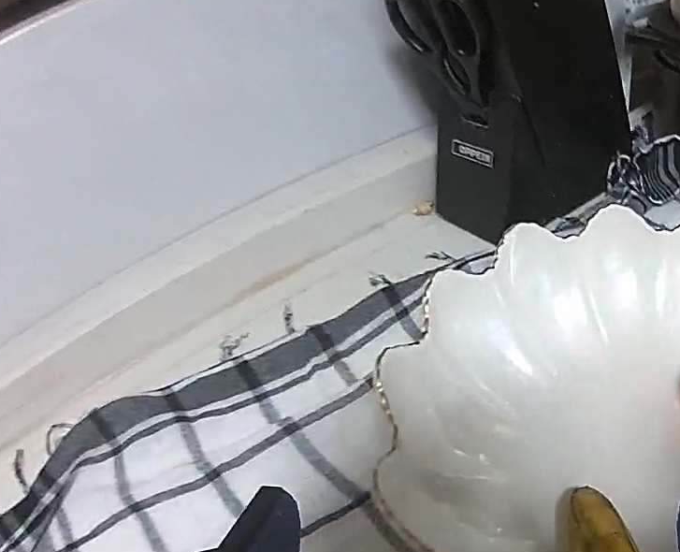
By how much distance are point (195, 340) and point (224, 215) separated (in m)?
0.094

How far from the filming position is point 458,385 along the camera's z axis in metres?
0.282

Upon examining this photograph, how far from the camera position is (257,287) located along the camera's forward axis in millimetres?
450

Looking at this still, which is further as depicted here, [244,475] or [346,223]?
[346,223]

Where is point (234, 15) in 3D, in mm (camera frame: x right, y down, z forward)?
(-80, -176, 363)

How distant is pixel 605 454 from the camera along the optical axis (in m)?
0.259

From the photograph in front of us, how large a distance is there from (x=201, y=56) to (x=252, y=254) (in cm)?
15.3

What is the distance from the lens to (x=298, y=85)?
1.355 ft

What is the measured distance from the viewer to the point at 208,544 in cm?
27.9

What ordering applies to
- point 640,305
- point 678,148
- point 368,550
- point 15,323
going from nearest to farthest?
point 368,550 < point 640,305 < point 15,323 < point 678,148

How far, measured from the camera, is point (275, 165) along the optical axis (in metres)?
0.434

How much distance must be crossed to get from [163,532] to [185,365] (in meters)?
0.132

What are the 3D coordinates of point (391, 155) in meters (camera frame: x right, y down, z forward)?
(0.040, -0.100, 0.474)

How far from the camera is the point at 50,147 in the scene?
1.113 ft

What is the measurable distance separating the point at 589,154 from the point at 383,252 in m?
0.182

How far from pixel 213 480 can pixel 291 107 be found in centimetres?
26.3

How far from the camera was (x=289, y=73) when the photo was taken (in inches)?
15.95

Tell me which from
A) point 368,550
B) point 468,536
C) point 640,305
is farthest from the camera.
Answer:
point 640,305

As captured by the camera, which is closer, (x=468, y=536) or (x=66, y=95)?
(x=468, y=536)

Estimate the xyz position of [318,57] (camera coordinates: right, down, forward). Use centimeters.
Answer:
(-2.3, -16.2, 40.9)

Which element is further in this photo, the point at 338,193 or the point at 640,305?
the point at 338,193

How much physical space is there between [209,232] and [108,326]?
10.2cm

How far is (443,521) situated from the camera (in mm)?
216
